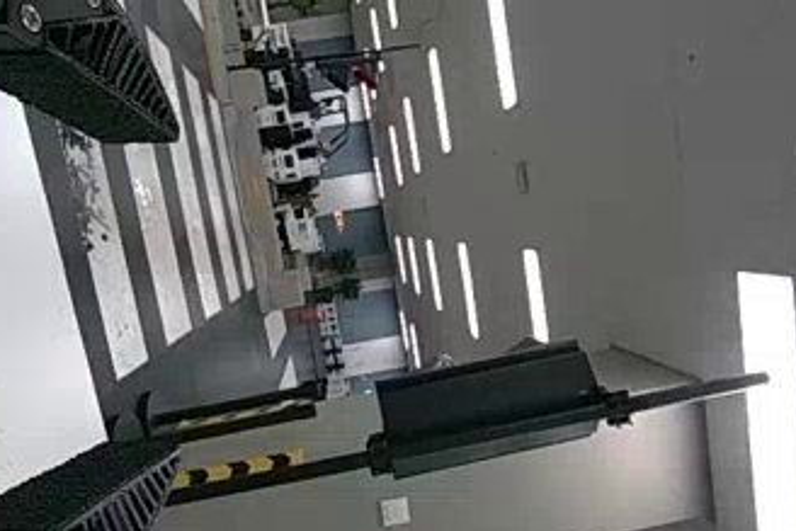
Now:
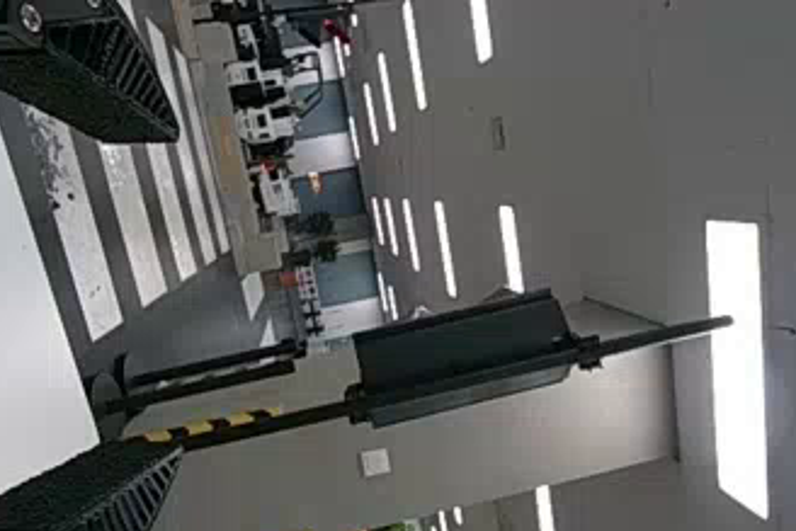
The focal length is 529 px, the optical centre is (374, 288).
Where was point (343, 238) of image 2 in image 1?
[365, 276]
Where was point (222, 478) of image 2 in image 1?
[239, 524]
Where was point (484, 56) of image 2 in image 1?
[508, 103]
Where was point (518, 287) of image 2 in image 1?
[543, 333]
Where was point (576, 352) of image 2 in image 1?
[604, 407]
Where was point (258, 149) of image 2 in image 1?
[284, 188]
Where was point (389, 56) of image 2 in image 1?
[414, 101]
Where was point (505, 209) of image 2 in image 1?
[530, 253]
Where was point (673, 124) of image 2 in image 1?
[701, 175]
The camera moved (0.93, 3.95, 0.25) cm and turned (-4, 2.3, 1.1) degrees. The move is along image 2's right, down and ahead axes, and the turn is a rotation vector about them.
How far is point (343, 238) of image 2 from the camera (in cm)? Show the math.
Match in image 1: (365, 276)
Lens distortion: small
Corrected for the turn = (365, 276) rotated by (4, -2.3, -1.1) degrees = (343, 239)
Disparity in y = 239 - 238 = 1 px, too small to triangulate
Estimated depth ≈ 1244.2 cm
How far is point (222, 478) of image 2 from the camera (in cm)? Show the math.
Match in image 1: (239, 524)
Lens distortion: small
Corrected for the turn = (239, 524) rotated by (4, -2.3, -1.1) degrees = (224, 486)
Disparity in y = 486 - 478 = 8 px, too small to triangulate
Estimated depth ≈ 247.0 cm
